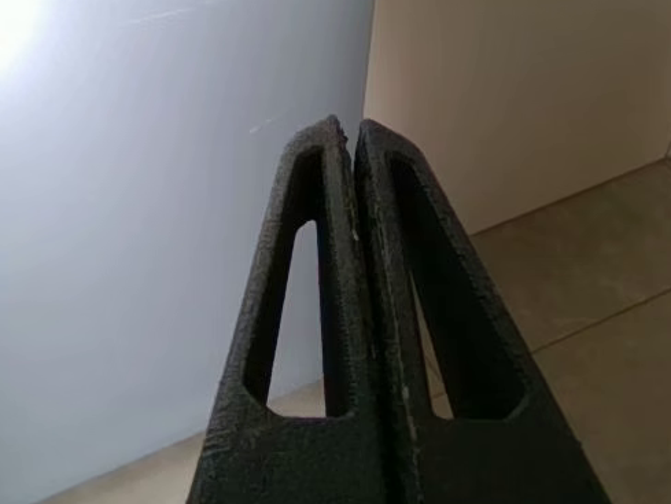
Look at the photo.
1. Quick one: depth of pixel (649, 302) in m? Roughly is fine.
1.4
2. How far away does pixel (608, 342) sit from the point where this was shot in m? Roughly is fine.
1.3
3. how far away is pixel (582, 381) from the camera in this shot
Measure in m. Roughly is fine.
1.3
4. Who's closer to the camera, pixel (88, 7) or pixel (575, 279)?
pixel (88, 7)
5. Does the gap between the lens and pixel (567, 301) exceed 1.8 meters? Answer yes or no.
No.
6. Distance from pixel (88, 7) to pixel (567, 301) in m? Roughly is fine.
0.9
